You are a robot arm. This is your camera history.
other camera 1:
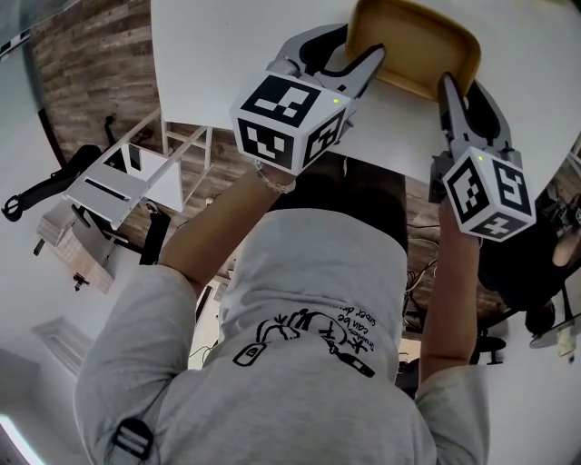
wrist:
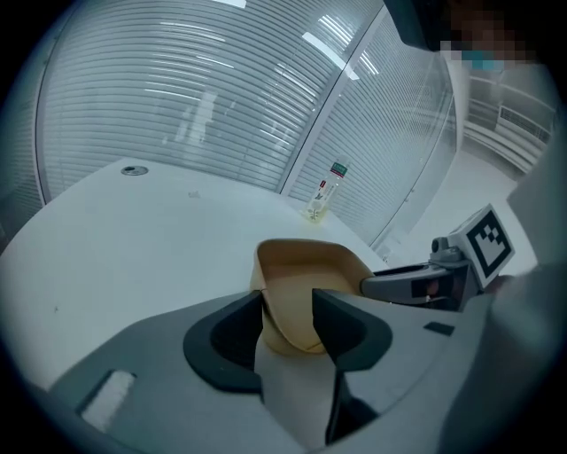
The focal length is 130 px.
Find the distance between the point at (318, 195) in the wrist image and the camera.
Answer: 35.2 cm
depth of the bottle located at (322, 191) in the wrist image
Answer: 34.3 cm
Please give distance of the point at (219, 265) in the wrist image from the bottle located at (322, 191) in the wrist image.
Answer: 30.1 cm
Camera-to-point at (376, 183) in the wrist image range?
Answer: 69.2 cm
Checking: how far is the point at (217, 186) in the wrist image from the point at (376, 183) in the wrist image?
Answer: 82.7 cm
